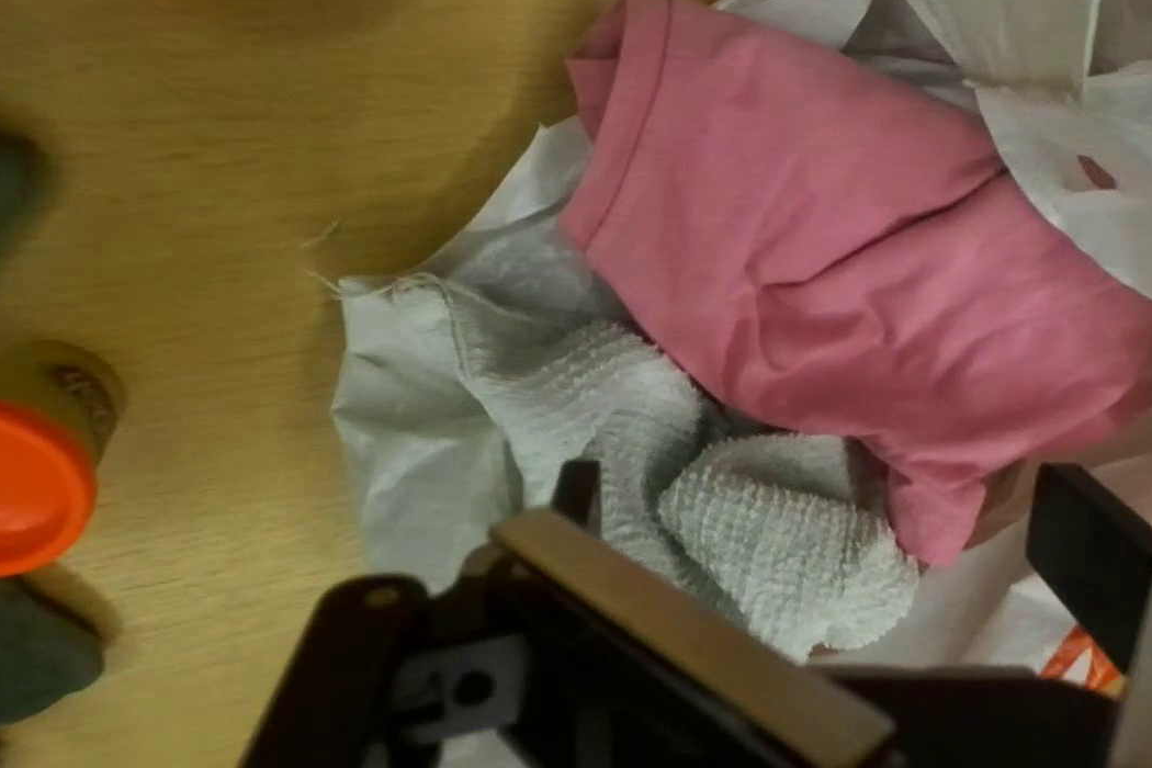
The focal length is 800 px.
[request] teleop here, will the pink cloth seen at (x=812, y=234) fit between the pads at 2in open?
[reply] no
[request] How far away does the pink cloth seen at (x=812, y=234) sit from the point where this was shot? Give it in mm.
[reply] 244mm
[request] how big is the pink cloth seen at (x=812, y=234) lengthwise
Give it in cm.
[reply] 19.6cm
